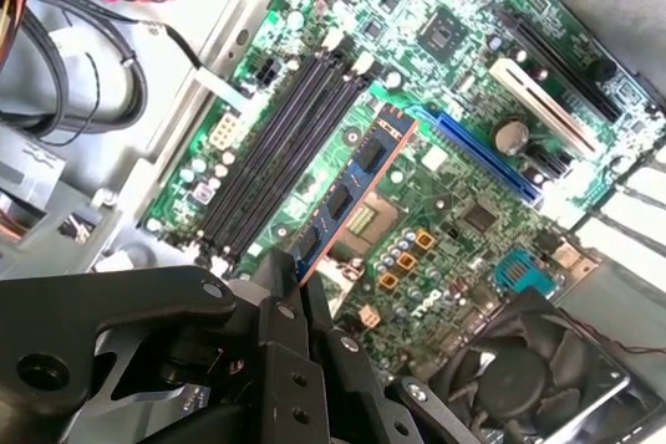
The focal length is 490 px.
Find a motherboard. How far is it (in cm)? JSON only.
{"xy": [533, 120], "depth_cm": 29.8}
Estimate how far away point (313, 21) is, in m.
0.27
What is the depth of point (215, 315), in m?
0.10
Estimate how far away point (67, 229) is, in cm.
29.1
